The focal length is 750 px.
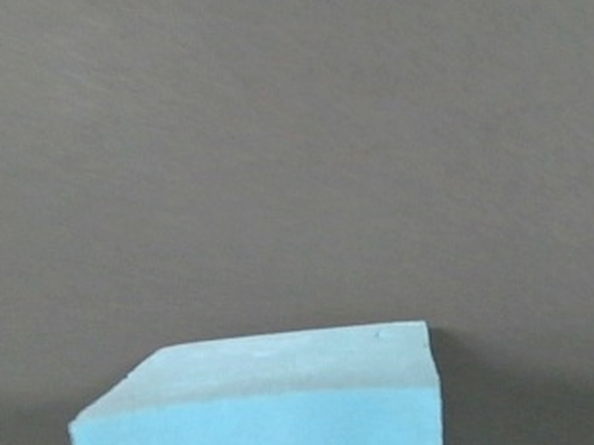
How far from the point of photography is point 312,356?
0.491ft

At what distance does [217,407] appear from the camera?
0.12m

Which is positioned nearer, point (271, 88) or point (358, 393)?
point (358, 393)

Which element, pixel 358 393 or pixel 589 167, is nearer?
pixel 358 393

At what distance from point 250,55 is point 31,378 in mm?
99

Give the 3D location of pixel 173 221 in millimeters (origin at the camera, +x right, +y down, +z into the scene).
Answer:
(-31, 0, 191)

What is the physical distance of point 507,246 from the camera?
0.18 metres

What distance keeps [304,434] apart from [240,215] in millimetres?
82

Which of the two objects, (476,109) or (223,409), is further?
(476,109)

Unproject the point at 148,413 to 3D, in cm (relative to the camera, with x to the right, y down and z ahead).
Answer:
(-2.4, 3.0, 11.8)

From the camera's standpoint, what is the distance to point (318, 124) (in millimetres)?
187

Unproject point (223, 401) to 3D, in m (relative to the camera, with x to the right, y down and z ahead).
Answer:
(-0.012, 0.028, 0.118)

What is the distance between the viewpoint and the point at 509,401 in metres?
0.18

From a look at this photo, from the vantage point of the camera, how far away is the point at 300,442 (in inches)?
4.59

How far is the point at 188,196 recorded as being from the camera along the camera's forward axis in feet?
0.63

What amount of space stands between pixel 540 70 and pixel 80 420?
0.430 feet

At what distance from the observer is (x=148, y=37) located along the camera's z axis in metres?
0.19

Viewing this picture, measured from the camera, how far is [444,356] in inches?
7.22

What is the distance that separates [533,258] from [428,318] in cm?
3.0

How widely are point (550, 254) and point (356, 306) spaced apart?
0.05 meters

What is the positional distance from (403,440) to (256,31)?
112mm
